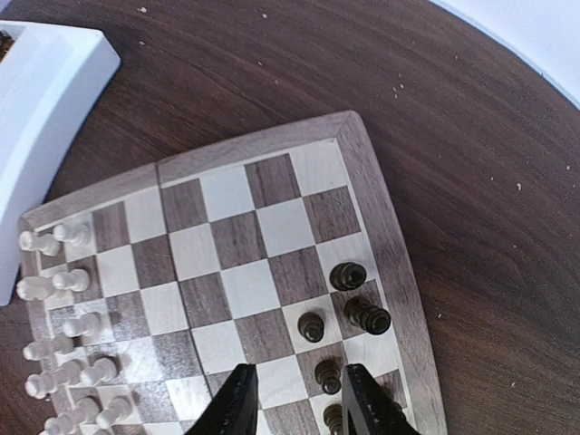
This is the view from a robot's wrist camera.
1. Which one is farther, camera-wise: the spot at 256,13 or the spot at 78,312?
The spot at 256,13.
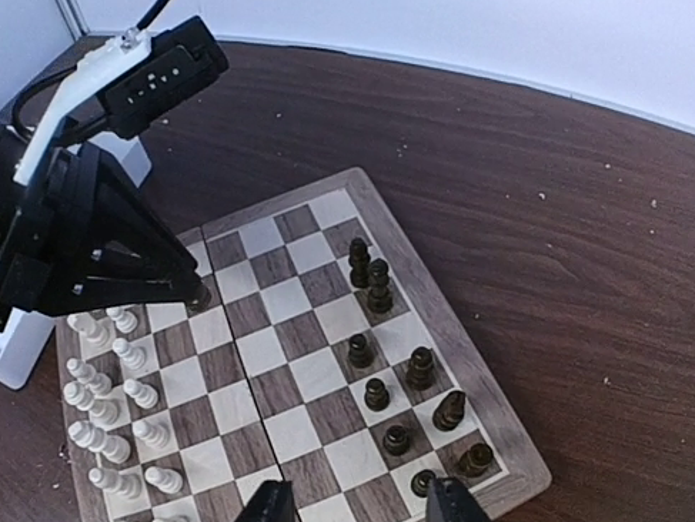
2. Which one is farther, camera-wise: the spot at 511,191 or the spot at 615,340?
The spot at 511,191.
